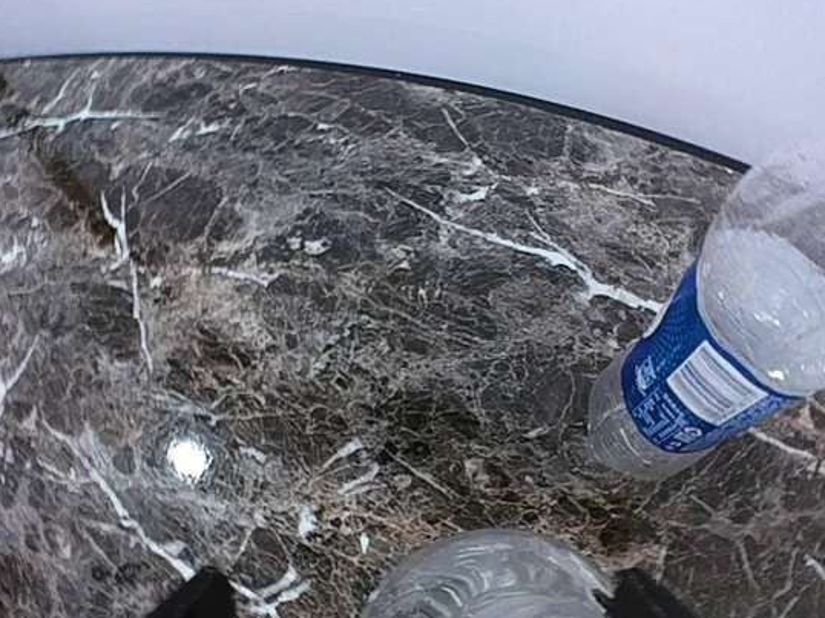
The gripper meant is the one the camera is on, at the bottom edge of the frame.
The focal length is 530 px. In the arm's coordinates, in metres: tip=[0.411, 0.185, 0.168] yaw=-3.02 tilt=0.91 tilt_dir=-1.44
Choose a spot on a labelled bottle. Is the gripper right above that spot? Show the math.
Labelled bottle: at (801, 292)
Spot straight below the gripper: (426, 588)
Gap right in the picture: about 0.093 m
Gap up in the picture: about 0.061 m
Picture right, in the arm's axes = (cos(yaw), sin(yaw)) = (cos(-3.02), sin(-3.02)) = (-0.993, -0.121)
Picture up, in the arm's axes = (-sin(yaw), cos(yaw)) = (0.121, -0.993)
Move = gap right * picture right + gap up * picture up = 0.093 * (-0.993, -0.121) + 0.061 * (0.121, -0.993) = (-0.085, -0.072) m
Target = tip + move = (0.411, 0.185) + (-0.085, -0.072) = (0.326, 0.113) m
Length of the move = sqrt((-0.085)^2 + (-0.072)^2) = 0.111 m
Lined up (within 0.02 m)? 0.111 >= 0.02, so no
